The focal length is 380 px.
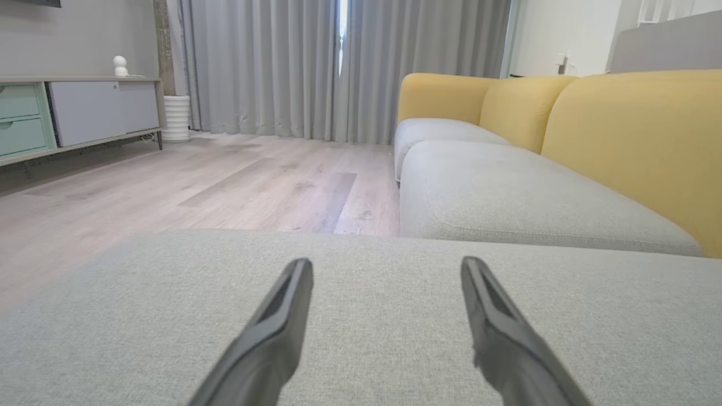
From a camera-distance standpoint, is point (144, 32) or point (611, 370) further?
point (144, 32)

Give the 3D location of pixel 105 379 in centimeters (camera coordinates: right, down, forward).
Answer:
(-16.9, 11.6, 24.5)

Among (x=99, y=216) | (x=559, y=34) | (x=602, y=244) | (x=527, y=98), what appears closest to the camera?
(x=602, y=244)

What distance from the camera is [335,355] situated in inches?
10.46

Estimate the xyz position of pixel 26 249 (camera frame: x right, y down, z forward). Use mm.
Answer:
(-1088, 151, 1247)

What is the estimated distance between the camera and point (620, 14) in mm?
1654

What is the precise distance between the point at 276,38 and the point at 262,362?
3.949 m

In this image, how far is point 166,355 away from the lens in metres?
0.266

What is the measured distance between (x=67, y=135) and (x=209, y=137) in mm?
1547

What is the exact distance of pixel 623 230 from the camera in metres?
0.674

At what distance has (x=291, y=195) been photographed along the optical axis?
1.961 meters

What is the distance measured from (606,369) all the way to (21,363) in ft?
1.379

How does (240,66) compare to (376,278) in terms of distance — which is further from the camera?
(240,66)

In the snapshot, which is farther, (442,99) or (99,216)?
(442,99)

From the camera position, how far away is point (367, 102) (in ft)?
12.151

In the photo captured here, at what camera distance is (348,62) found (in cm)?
362.1

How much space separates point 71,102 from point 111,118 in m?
0.307

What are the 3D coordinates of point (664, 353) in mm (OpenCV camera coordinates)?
(239, 118, 268)

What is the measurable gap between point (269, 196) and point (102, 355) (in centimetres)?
167.2

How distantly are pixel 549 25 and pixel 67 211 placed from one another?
281.2 centimetres

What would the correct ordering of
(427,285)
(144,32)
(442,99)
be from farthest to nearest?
1. (144,32)
2. (442,99)
3. (427,285)

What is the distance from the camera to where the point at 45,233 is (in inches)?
53.87

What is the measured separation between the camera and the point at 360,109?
12.226ft
